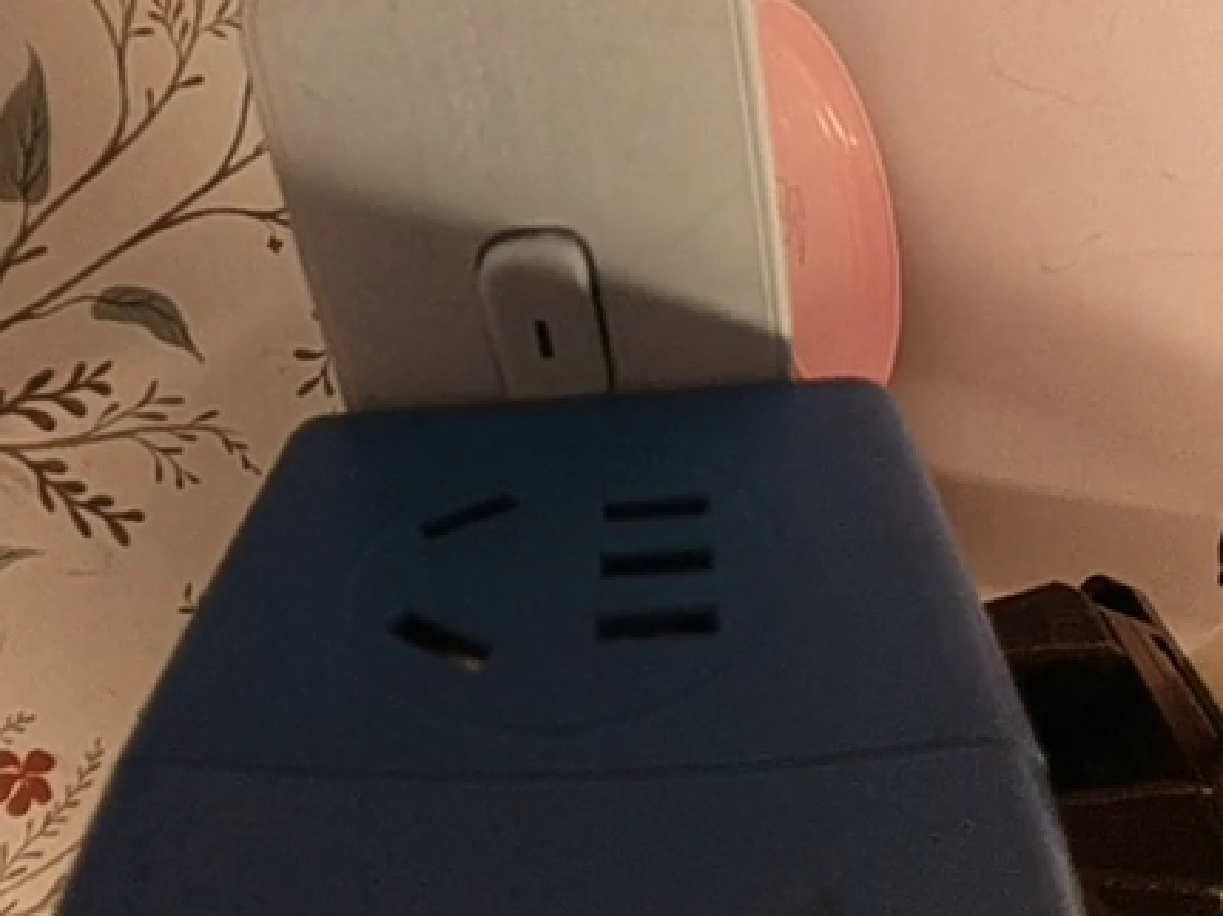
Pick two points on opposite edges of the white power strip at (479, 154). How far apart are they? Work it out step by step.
Physical size ≈ 4.1 cm
Opposite edges: (284, 180), (763, 117)
Apparent size = √((763 − 284)² + (180 − 117)²) = 483 px
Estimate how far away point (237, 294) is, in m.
0.206
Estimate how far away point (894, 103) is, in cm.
51.5
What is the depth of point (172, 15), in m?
0.198
